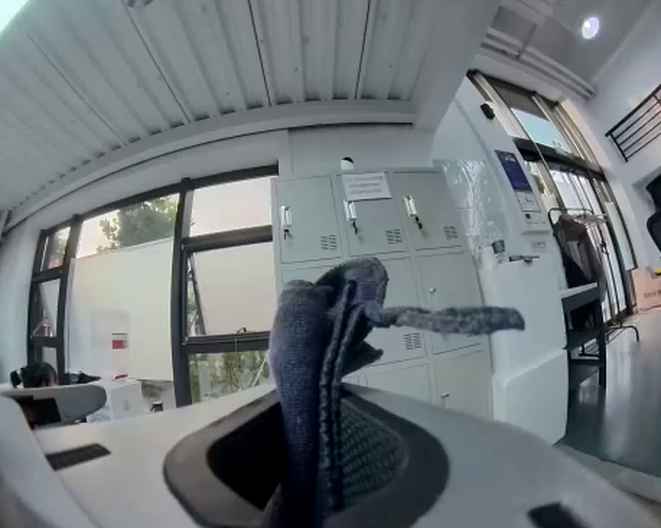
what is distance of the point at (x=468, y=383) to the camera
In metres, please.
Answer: 0.78m
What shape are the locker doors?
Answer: The locker doors are rectangular.
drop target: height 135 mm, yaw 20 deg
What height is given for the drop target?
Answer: The height given for the drop target is 135 mm.
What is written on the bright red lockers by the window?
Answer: The lockers by the window are not bright red; they are light grey.
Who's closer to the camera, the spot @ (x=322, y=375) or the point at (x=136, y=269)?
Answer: the spot @ (x=322, y=375)
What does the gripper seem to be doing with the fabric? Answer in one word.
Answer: Holding
